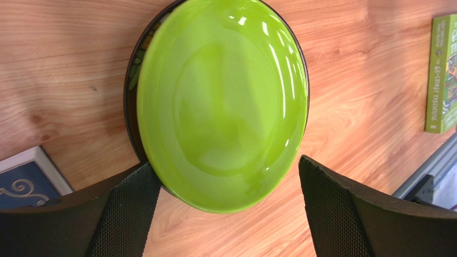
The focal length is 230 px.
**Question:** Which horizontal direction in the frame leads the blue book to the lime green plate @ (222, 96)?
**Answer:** right

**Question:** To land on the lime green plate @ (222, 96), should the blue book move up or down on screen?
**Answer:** up

